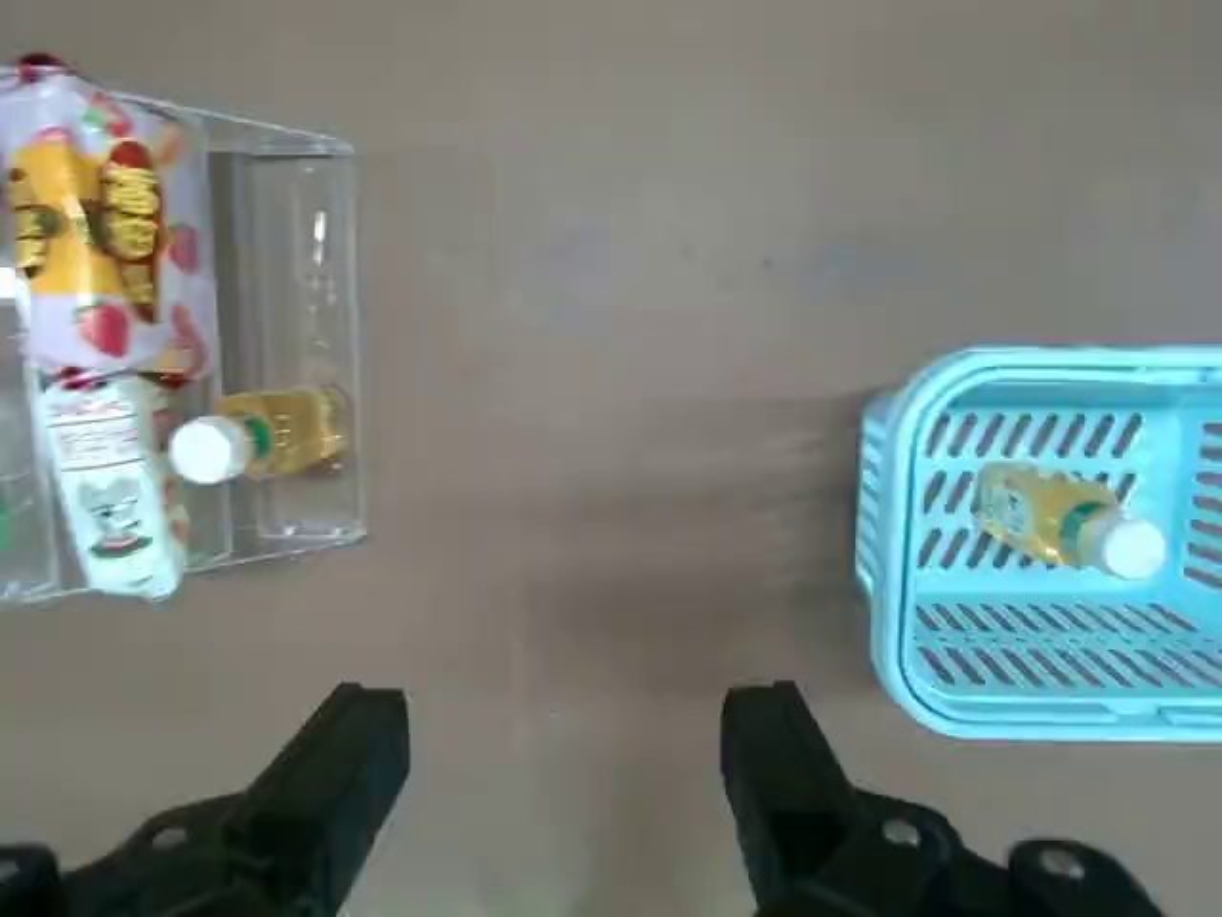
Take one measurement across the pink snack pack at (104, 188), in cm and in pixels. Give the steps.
Real size ≈ 16.0 cm
Edges: (97, 89), (119, 371)
Size in pixels = √((119 − 97)² + (371 − 89)²) = 283 px
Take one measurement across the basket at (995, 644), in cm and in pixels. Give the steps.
Real size ≈ 23.1 cm
Edges: (1038, 348), (1038, 738)
Size in pixels = 738 − 348 = 390 px
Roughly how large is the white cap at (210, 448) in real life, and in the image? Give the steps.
Real size ≈ 4.0 cm
Edges: (210, 417), (210, 482)
Size in pixels = 482 − 417 = 65 px
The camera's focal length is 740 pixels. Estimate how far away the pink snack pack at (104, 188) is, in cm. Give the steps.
Distance = focal length × real size / size in pixels = 740 × 16.0 / 283 = 41.8 cm
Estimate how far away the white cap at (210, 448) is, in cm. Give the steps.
Distance = focal length × real size / size in pixels = 740 × 4.0 / 65 = 45.5 cm
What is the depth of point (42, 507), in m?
0.469
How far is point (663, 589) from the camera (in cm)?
62.1
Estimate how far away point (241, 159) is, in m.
0.572
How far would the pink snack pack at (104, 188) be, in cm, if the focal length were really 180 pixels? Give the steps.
Distance = focal length × real size / size in pixels = 180 × 16.0 / 283 = 10.2 cm
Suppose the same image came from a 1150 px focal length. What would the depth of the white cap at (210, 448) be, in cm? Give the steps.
Distance = focal length × real size / size in pixels = 1150 × 4.0 / 65 = 70.8 cm
